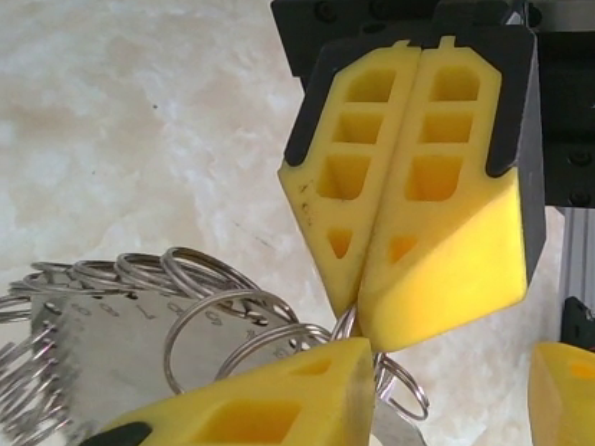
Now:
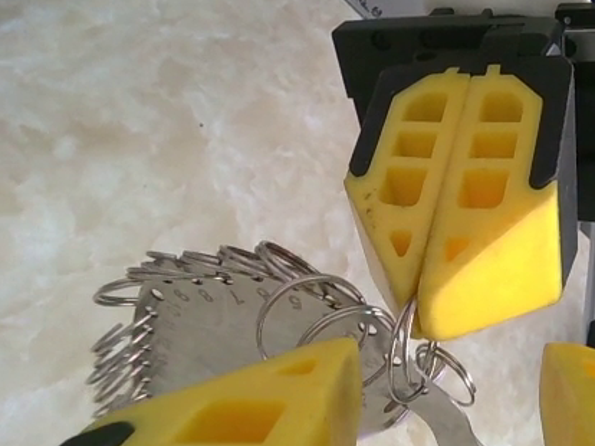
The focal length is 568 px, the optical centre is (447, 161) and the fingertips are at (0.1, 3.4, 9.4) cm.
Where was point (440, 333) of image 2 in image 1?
[386, 343]
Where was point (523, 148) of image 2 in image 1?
[480, 131]
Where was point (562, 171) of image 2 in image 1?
[524, 156]
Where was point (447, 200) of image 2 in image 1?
[393, 192]
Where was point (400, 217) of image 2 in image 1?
[339, 213]
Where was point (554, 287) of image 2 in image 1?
[517, 285]
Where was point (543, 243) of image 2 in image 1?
[504, 238]
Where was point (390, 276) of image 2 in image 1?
[326, 282]
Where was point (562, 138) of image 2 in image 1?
[524, 118]
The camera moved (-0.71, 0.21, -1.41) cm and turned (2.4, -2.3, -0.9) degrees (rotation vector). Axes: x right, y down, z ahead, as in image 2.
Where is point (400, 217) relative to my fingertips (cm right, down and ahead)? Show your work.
In image 1: (339, 213)
Lens distortion: small
Corrected for the turn = (339, 213) rotated by (-2.4, 2.3, 0.9) degrees = (361, 235)
Disparity in x = 361 - 400 = -39 px
Pixels from centre = 361 - 447 = -86 px
Depth = (focal length × move right - pixels from centre × move ahead) / disparity = (568 × (-0.71) - (-86) × (-1.41)) / (-39) = (-403.28 - 121.26) / (-39) = -524.54 / (-39) = 13.4 cm
Right of the camera = (x - centre x) × depth / focal length = (400 - 447) × 13.4 / 568 = -1.1 cm
Down from the camera = (y - centre y) × depth / focal length = (217 - 161) × 13.4 / 568 = 1.3 cm
Offset = (right, down, depth) - fingertips = (-1.1, 1.3, 13.4) - (0.1, 3.4, 9.4) = (-1.2, -2.1, 4.0) cm
Would closing now pinch that exact spot? no
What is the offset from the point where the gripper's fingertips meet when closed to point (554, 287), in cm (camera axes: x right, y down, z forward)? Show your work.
In image 1: (517, 285)
Lens distortion: small
Corrected for the turn = (517, 285) rotated by (-2.4, 2.3, 0.9) degrees = (539, 312)
Disparity in y = 312 - 287 = 25 px
Pixels from centre = 312 - 161 = 151 px
Depth = (focal length × move down - pixels from centre × move ahead) / disparity = (568 × 0.21 - 151 × (-1.41)) / 25 = (119.28 - (-212.91)) / 25 = 332.19 / 25 = 13.3 cm
Right of the camera = (x - centre x) × depth / focal length = (554 - 447) × 13.3 / 568 = 2.5 cm
Down from the camera = (y - centre y) × depth / focal length = (287 - 161) × 13.3 / 568 = 3.0 cm
Offset = (right, down, depth) - fingertips = (2.5, 3.0, 13.3) - (0.1, 3.4, 9.4) = (2.4, -0.4, 3.9) cm
Would closing now pinch that exact spot? no
